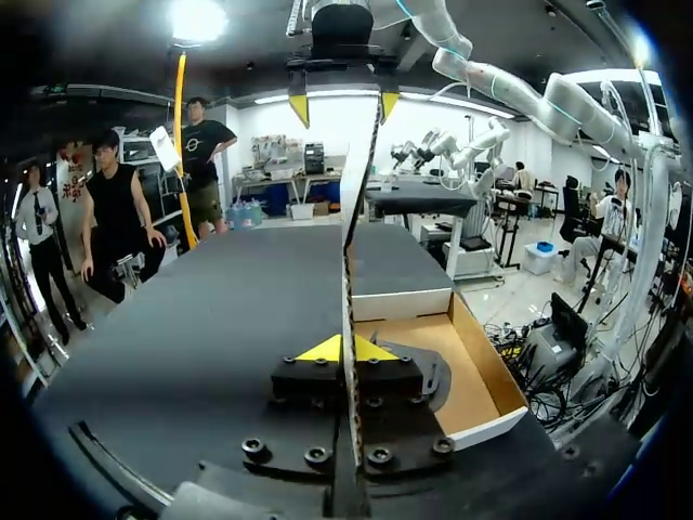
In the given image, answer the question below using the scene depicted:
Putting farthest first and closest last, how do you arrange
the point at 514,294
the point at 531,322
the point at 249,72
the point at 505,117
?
the point at 505,117
the point at 249,72
the point at 514,294
the point at 531,322

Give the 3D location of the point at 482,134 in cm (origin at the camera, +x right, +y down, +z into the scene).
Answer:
(85.9, -76.8, 113.6)

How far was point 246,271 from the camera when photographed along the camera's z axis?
0.449 metres

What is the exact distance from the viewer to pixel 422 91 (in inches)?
148.04

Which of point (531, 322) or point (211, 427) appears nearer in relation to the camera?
point (211, 427)

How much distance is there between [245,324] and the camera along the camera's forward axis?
0.289m

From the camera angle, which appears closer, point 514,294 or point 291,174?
point 514,294

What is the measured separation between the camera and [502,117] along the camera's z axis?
4062 millimetres

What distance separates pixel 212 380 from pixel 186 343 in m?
0.088

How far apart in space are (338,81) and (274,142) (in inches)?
74.88

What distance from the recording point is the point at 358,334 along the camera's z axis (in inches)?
10.66

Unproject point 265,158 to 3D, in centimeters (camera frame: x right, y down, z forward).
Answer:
(-182.3, -212.0, 451.5)

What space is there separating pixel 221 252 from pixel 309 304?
37.1 cm

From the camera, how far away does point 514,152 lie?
4.347m

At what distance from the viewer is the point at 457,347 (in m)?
0.234

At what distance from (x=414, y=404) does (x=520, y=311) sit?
186.0cm

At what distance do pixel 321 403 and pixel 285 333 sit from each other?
228mm

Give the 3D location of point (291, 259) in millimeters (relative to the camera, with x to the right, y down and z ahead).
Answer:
(-125, 11, 495)

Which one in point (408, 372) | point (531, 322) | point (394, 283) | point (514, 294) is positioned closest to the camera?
point (408, 372)

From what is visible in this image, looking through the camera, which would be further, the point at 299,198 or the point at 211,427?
the point at 299,198

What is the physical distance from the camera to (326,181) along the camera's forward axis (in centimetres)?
440.4

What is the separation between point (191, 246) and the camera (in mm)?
973

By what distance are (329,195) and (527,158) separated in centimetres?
525.8
